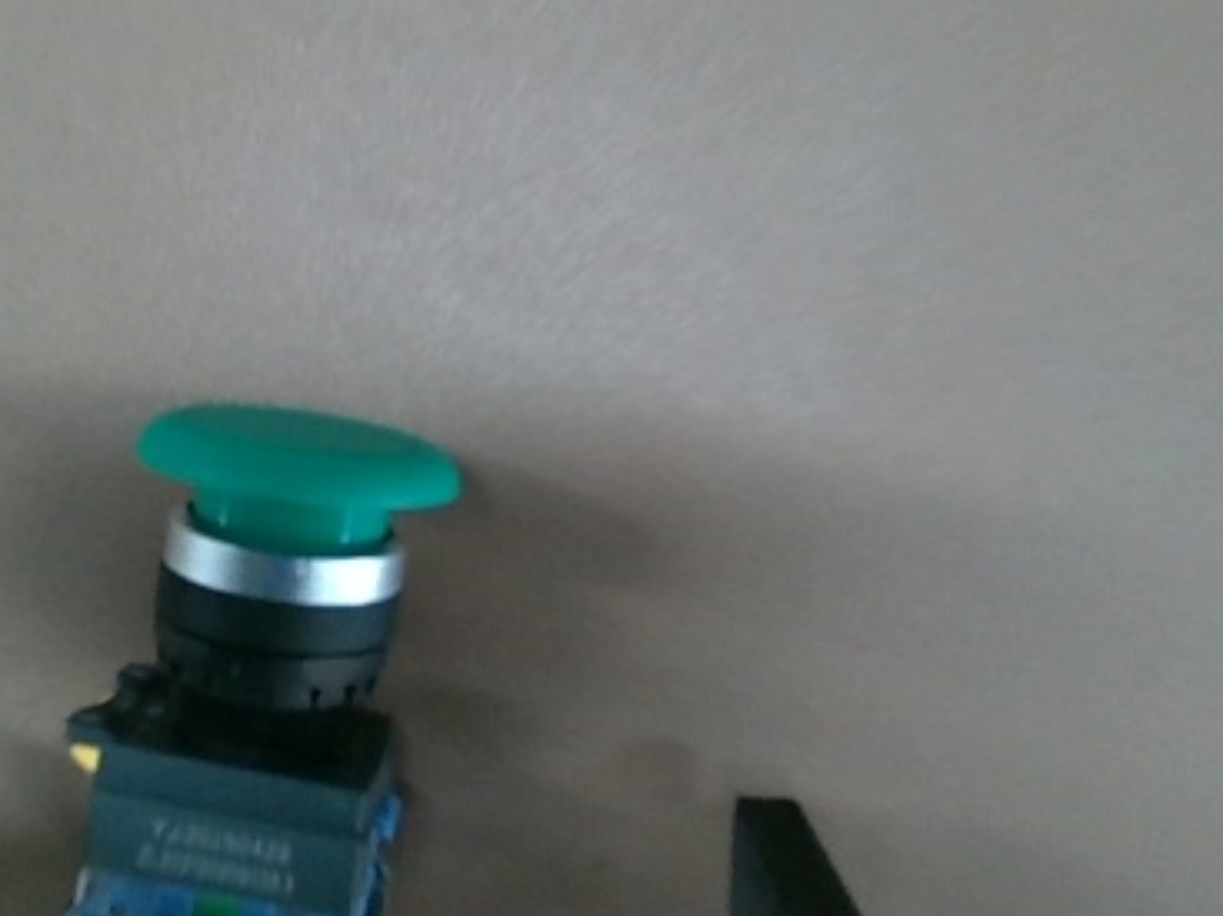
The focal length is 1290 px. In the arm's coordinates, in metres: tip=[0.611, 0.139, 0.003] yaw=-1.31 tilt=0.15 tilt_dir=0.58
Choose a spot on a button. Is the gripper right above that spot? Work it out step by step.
Button: pixel (251, 687)
Where the gripper would land: (366, 830)
Offset right in the picture ≈ -0.012 m
Offset up in the picture ≈ 0.022 m
Picture right, in the arm's axes = (cos(yaw), sin(yaw)) = (cos(-1.31), sin(-1.31)) = (0.258, -0.966)
Picture up, in the arm's axes = (-sin(yaw), cos(yaw)) = (0.966, 0.258)
Move = offset right * picture right + offset up * picture up = -0.012 * (0.258, -0.966) + 0.022 * (0.966, 0.258) = (0.018, 0.017) m
Goal = tip + move = (0.611, 0.139) + (0.018, 0.017) = (0.629, 0.156) m
Distance to move = sqrt(0.018^2 + 0.017^2) = 0.025 m
Lined up (within 0.02 m)? 0.025 >= 0.02, so no
